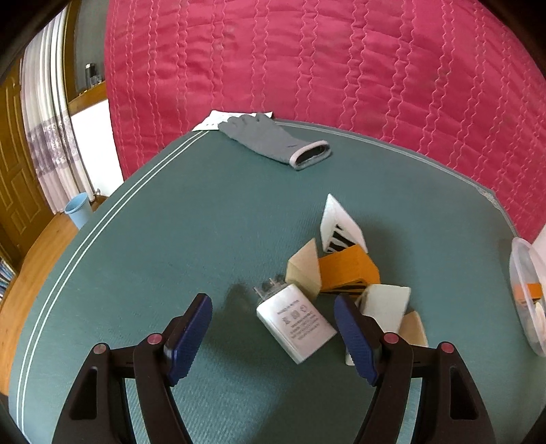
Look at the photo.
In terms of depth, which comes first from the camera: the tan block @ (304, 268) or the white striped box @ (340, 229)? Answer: The tan block
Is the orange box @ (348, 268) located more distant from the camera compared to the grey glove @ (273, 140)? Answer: Nope
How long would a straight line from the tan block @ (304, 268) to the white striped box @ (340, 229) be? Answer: Roughly 1.8 in
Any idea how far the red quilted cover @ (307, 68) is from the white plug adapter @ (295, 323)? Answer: Roughly 17.8 in
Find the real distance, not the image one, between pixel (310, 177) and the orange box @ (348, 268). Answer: Roughly 5.9 in
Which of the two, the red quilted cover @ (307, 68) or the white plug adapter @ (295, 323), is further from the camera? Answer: The red quilted cover
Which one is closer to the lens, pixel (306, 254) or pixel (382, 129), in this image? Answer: Pixel (306, 254)
